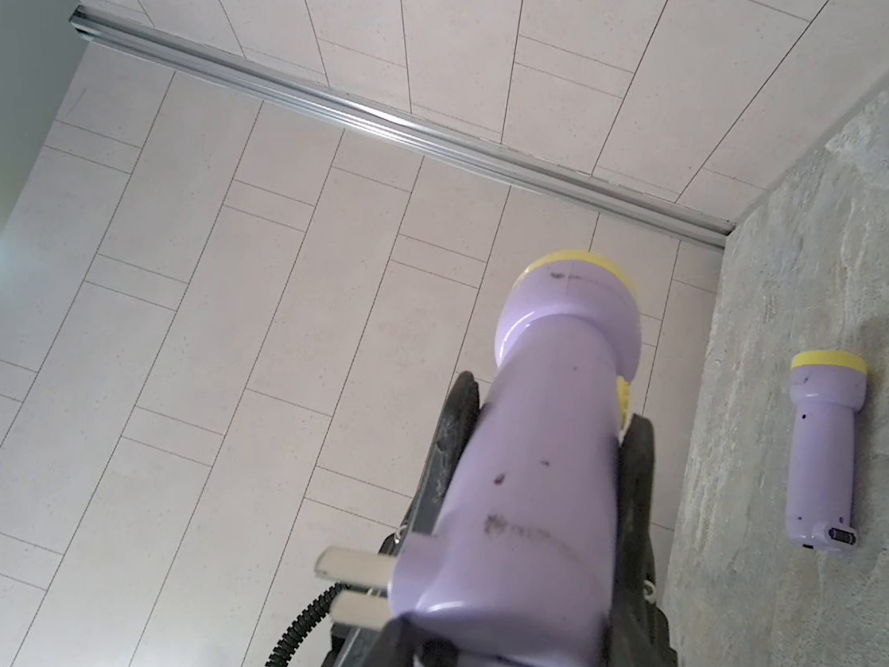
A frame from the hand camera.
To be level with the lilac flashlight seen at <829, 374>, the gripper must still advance 25.4 cm.
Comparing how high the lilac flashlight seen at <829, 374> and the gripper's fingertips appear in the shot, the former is higher.
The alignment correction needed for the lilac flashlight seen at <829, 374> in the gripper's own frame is 22.2 cm right and 9.9 cm down.
